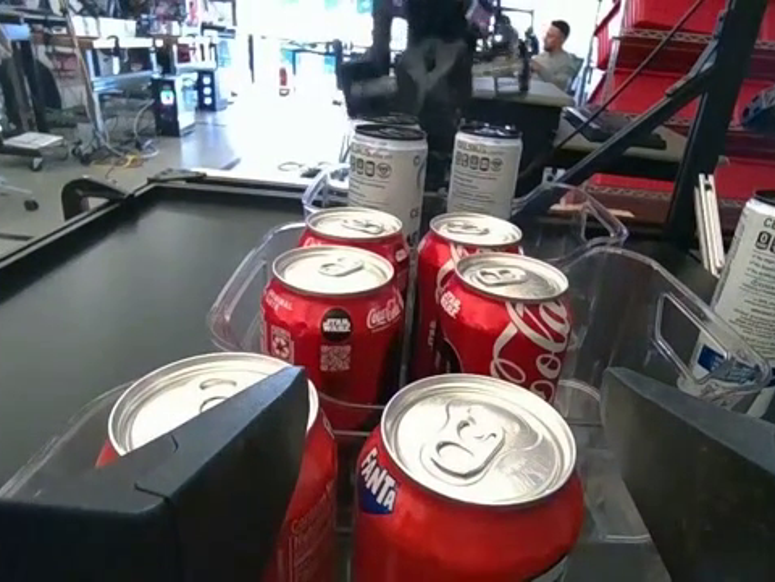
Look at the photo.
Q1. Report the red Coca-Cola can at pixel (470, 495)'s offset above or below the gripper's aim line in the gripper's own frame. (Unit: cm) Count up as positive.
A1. -3.2

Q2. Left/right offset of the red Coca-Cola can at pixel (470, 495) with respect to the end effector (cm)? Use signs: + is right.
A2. 0.2

